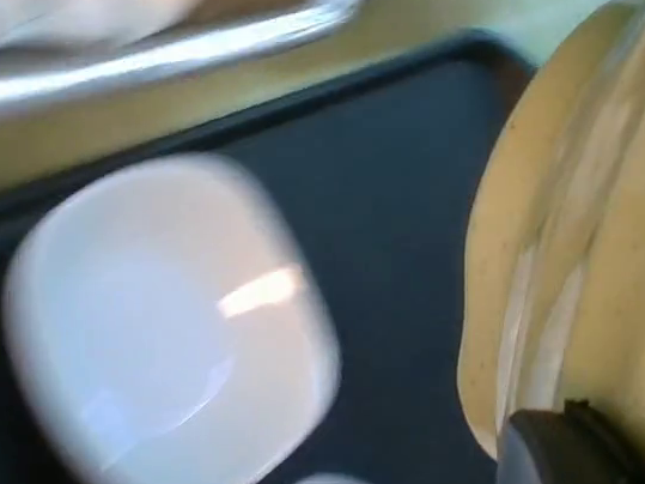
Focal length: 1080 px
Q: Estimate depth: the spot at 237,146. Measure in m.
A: 0.467 m
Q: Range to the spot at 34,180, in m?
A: 0.389 m
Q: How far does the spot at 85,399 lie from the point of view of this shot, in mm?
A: 379 mm
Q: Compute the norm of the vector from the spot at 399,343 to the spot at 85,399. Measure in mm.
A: 172 mm
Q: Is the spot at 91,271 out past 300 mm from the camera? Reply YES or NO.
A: YES
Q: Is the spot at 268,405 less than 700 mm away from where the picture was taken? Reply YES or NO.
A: YES
